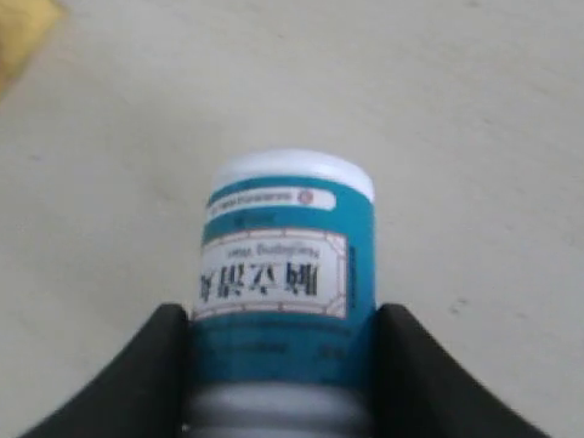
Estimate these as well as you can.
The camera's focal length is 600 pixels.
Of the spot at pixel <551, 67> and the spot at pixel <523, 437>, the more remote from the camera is the spot at pixel <551, 67>.
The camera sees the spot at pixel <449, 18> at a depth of 19 cm.
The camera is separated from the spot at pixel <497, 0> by 19 cm.
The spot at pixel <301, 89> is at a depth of 20 cm.
